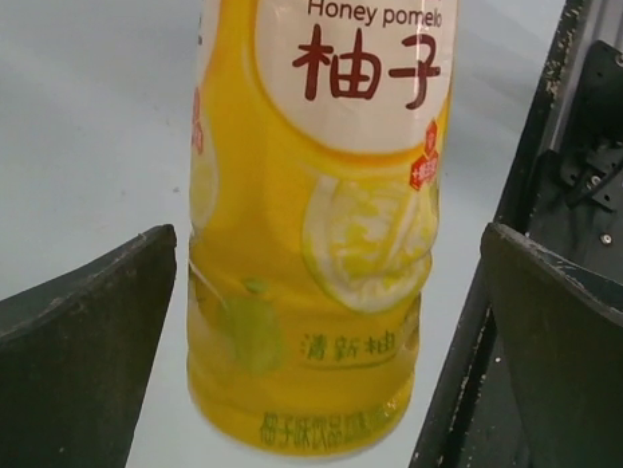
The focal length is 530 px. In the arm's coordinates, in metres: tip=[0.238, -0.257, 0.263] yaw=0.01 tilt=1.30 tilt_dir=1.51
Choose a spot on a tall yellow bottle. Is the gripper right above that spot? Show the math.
Tall yellow bottle: pixel (327, 40)
Spot straight below the gripper: (327, 233)
Offset right in the image ≈ -0.015 m
Offset up in the image ≈ 0.022 m
Image right, in the arm's axes = (cos(yaw), sin(yaw)) = (cos(0.01), sin(0.01)) = (1.000, 0.010)
Image up, in the arm's axes = (-sin(yaw), cos(yaw)) = (-0.010, 1.000)
Move = offset right * image right + offset up * image up = -0.015 * (1.000, 0.010) + 0.022 * (-0.010, 1.000) = (-0.015, 0.022) m
Target = tip + move = (0.238, -0.257) + (-0.015, 0.022) = (0.223, -0.235) m
Distance to move = sqrt((-0.015)^2 + 0.022^2) = 0.027 m
Lined up (within 0.02 m)? 0.027 >= 0.02, so no
